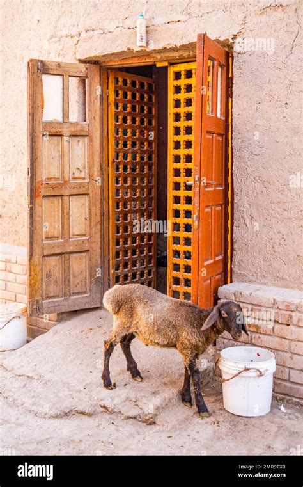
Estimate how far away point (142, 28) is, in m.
6.25
